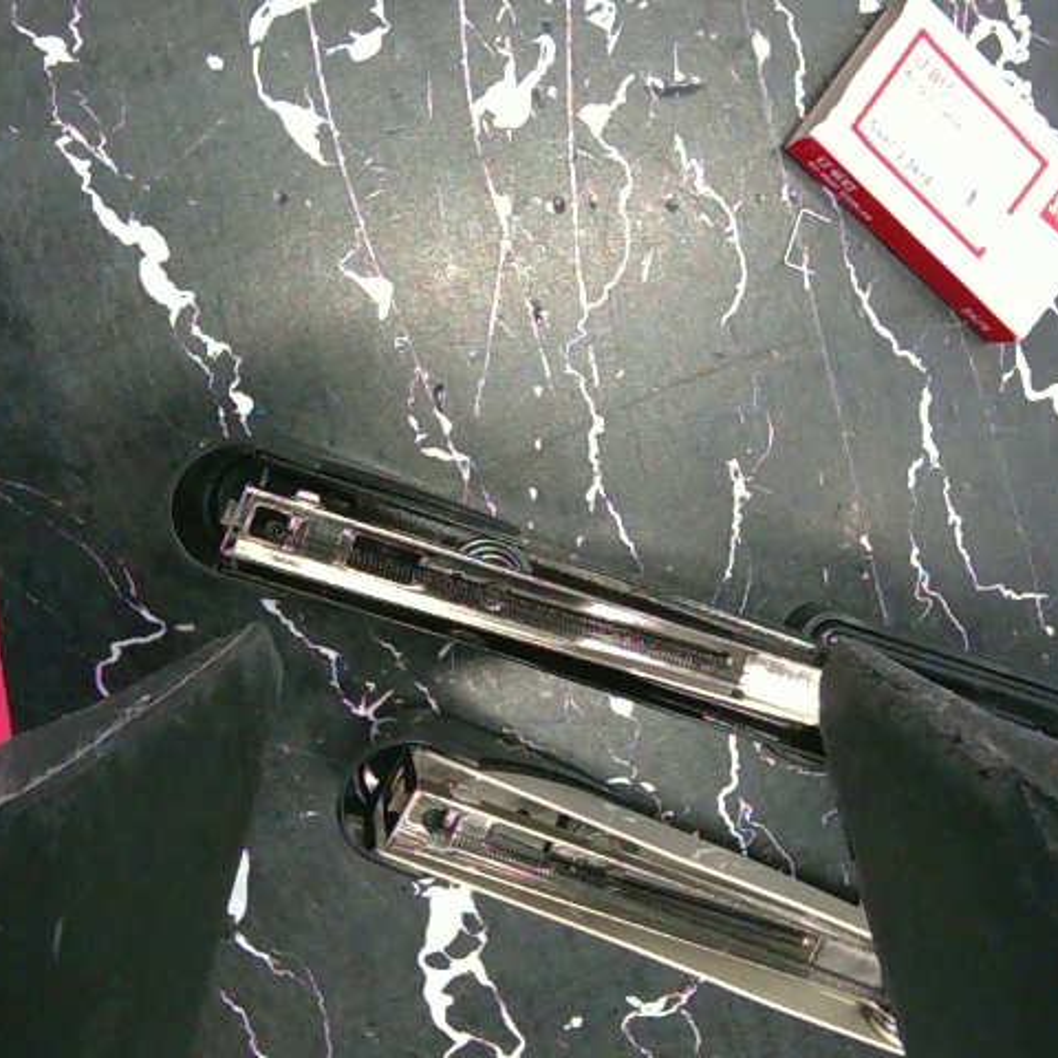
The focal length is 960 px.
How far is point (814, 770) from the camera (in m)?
0.232
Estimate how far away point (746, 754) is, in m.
0.229
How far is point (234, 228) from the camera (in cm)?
18.5
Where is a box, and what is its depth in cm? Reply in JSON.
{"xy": [926, 142], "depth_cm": 20.1}
